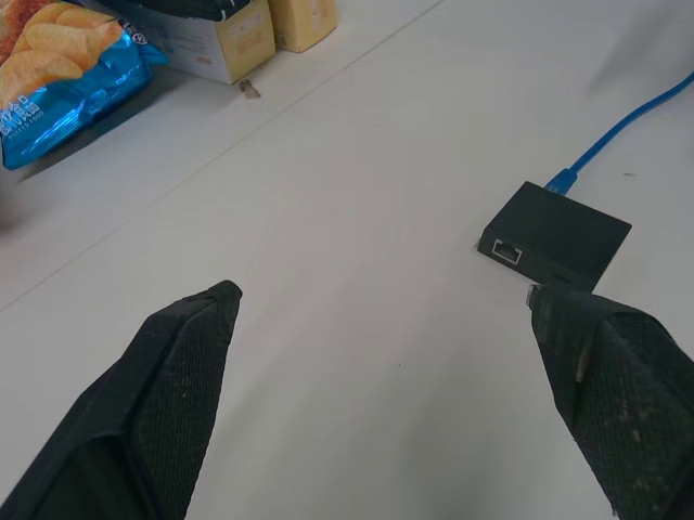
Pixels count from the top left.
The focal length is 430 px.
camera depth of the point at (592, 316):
75 millimeters.
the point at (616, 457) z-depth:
69 millimeters.
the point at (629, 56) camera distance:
332 millimeters.
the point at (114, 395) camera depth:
60 millimeters.
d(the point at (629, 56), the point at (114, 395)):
414 millimeters.
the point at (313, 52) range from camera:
370 millimeters.
